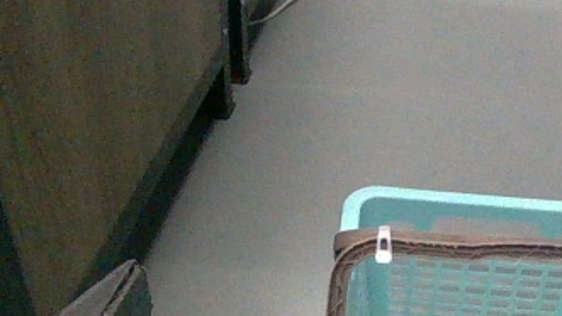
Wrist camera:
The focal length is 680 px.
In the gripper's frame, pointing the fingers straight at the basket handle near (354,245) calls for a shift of 0.8 centimetres to the left and 21.9 centimetres down.
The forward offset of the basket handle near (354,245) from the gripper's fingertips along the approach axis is 28.9 centimetres.
